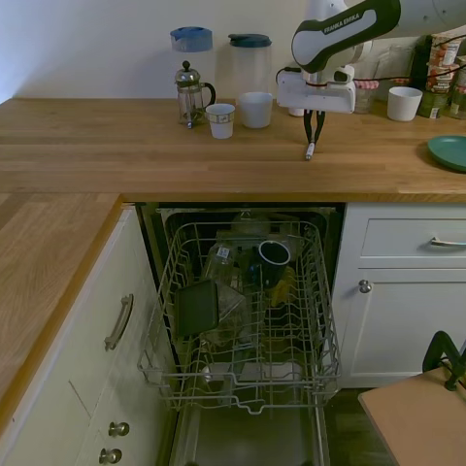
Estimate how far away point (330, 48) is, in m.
0.724
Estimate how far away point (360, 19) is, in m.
0.659
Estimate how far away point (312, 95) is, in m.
0.962
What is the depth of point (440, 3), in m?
0.580
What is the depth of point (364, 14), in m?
0.650
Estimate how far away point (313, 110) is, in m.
0.992
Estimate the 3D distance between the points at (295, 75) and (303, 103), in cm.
7.0
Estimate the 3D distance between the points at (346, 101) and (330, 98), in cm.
3.9
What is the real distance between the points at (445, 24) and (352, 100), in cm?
33.5
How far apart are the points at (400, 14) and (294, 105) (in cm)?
39.7
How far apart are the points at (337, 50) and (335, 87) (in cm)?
21.2
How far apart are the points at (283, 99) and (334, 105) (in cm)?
13.0
